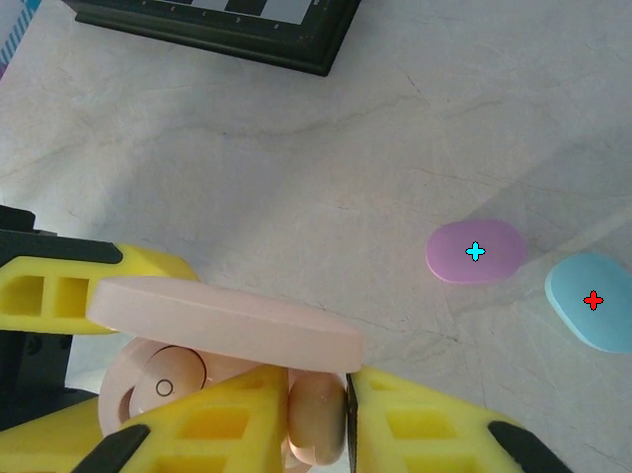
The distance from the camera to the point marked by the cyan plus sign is 24.6 cm.
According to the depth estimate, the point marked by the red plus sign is 22.0 cm from the camera.
